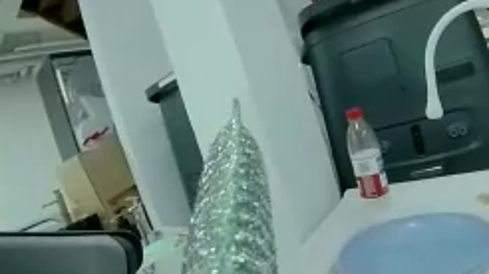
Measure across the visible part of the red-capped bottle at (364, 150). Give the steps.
True span ≈ 19.7 cm
Opposite edges: (353, 107), (376, 198)
Apparent span = √((376 − 353)² + (198 − 107)²) = 94 px
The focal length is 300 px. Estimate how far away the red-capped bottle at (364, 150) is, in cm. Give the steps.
Distance = focal length × true span ÷ apparent span = 300 × 19.7 ÷ 94 = 62.9 cm
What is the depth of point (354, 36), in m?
0.835
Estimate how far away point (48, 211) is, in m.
1.761
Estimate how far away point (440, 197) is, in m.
0.545
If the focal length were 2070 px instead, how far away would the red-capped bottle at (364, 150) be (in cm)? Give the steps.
Distance = focal length × true span ÷ apparent span = 2070 × 19.7 ÷ 94 = 433.8 cm
